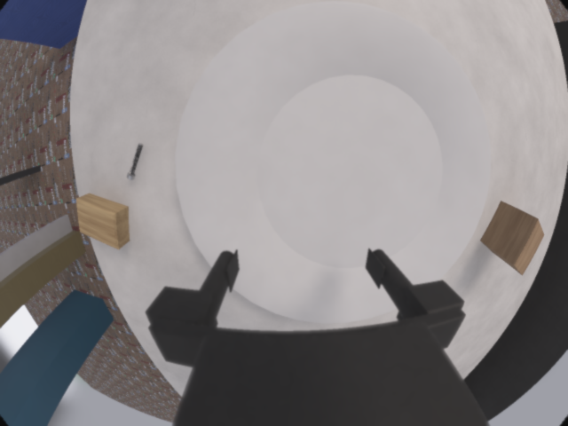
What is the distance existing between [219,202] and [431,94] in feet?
0.492

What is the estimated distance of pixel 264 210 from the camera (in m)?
0.131

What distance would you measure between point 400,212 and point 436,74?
0.319 feet

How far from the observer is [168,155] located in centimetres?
12.3

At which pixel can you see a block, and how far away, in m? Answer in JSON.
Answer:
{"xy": [104, 220], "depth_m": 0.119}

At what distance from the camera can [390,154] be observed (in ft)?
0.391

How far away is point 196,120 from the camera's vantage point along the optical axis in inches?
4.09

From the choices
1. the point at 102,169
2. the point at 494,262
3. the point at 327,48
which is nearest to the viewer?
the point at 327,48

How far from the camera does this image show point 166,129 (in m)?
0.117

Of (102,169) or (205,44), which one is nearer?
(205,44)

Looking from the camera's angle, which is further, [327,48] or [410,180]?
[410,180]

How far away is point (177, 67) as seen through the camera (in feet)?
0.339

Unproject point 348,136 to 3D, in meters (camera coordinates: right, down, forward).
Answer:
(0.037, -0.044, 0.116)

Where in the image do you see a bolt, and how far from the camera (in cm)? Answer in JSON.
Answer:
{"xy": [135, 162], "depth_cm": 12.0}

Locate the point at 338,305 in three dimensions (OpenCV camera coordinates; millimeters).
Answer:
(41, 69, 148)

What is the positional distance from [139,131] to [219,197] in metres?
0.076

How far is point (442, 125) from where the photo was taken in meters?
0.109

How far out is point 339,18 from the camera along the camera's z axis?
0.083m

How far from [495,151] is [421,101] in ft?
0.320
